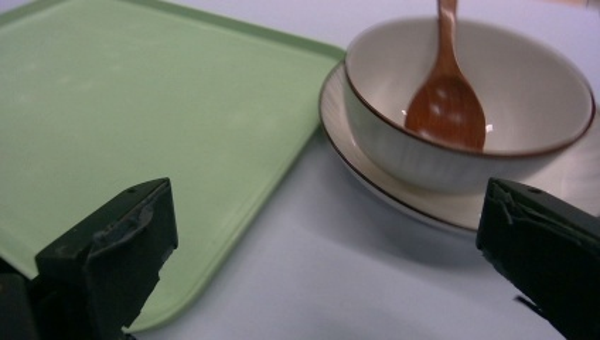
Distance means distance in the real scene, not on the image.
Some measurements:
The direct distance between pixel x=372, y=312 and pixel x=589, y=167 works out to 16 centimeters.
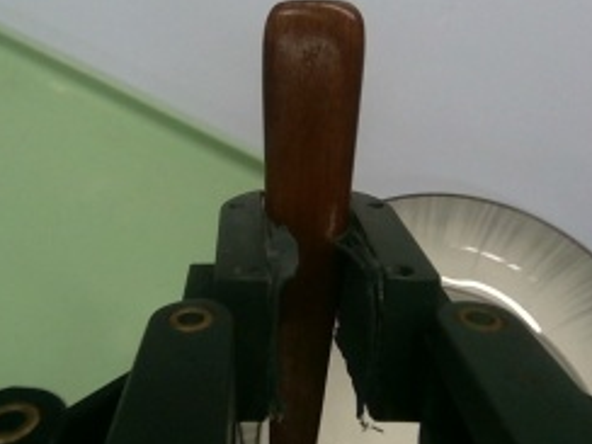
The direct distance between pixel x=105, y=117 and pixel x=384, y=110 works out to 16 centimeters.
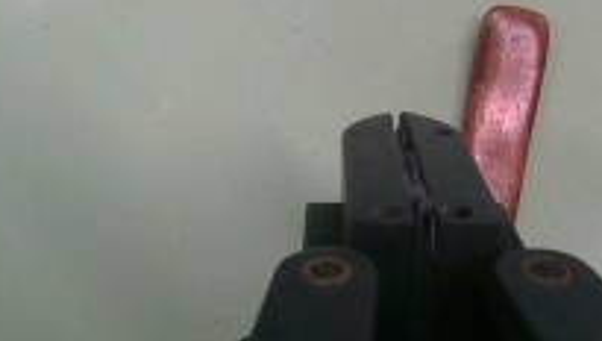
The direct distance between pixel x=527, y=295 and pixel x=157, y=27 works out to 12 centimeters.
